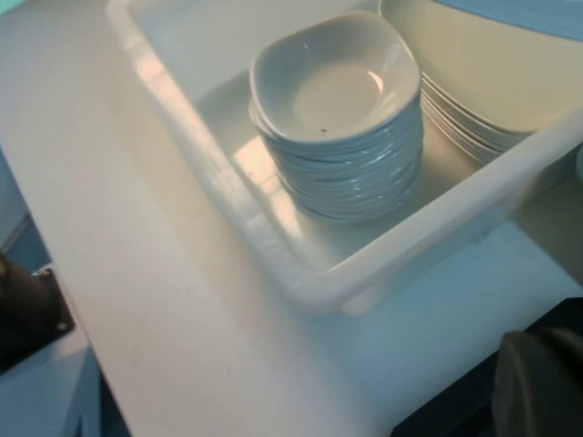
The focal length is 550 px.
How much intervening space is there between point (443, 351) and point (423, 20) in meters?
0.310

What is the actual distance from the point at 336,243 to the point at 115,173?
0.276 m

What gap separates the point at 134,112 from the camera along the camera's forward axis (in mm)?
677

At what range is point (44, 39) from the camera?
79.3 cm

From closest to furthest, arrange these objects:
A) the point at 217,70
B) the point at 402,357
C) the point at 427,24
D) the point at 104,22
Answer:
the point at 402,357 → the point at 427,24 → the point at 217,70 → the point at 104,22

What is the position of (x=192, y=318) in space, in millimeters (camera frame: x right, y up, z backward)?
(-91, -93, -517)

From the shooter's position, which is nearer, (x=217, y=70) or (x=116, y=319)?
(x=116, y=319)

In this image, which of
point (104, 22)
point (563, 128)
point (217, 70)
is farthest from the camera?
point (104, 22)

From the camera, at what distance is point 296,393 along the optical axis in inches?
18.05

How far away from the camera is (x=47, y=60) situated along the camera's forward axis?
76.7 cm

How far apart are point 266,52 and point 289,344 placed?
247mm

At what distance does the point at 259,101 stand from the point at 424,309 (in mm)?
222

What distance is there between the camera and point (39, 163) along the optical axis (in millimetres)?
671

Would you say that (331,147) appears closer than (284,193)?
Yes

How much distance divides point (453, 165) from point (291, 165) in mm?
185

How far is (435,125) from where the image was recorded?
0.551m

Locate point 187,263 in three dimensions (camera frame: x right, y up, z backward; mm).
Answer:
(-102, -44, -550)

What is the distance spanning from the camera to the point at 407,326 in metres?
0.463

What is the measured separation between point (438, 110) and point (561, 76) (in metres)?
0.106

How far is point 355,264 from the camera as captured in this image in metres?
0.349

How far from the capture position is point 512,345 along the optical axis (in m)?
0.097

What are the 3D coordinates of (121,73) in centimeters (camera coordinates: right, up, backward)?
(-21.3, 18.3, -71.9)
